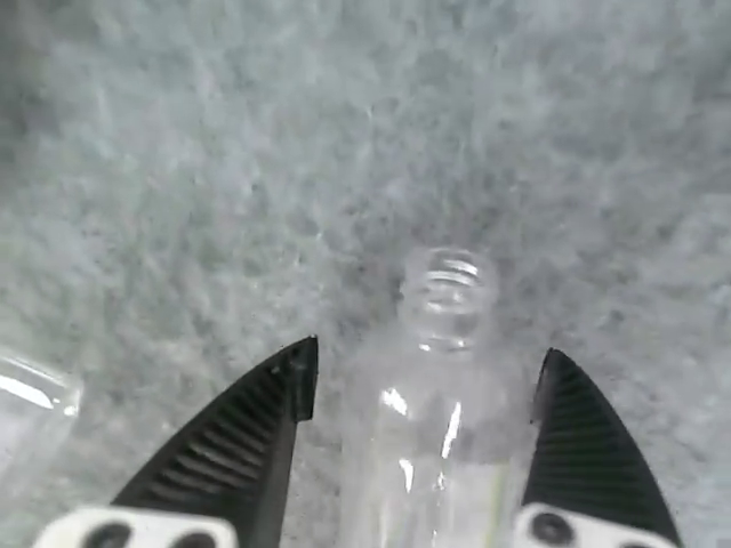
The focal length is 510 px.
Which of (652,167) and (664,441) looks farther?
(664,441)

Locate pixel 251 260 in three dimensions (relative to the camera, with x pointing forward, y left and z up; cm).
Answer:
(12.6, 3.0, 0.3)

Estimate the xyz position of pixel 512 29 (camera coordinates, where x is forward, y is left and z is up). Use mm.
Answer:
(105, -28, 50)

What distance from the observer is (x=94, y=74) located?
0.112m

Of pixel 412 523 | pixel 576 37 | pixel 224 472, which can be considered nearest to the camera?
pixel 224 472

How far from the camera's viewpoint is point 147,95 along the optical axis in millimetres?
113

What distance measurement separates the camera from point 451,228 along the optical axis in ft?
0.394

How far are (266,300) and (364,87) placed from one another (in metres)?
0.057

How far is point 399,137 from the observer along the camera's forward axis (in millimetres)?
113

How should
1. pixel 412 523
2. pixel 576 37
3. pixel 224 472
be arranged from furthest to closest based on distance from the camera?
1. pixel 412 523
2. pixel 576 37
3. pixel 224 472

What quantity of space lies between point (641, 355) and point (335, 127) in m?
0.095

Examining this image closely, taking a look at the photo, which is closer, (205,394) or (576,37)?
(576,37)

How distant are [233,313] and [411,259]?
0.048 m

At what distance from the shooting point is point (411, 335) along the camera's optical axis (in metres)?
0.132

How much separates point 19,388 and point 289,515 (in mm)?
88

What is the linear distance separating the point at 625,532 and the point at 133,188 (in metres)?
0.119

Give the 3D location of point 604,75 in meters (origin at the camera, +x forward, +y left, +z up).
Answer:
(0.109, -0.048, 0.042)

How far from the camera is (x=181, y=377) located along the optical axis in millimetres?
142

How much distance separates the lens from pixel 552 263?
12.2 cm

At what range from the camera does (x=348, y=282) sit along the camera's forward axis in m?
0.127

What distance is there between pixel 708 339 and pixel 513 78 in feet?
0.267

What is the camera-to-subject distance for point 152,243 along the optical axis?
0.126 metres

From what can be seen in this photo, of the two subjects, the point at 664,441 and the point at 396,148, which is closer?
the point at 396,148
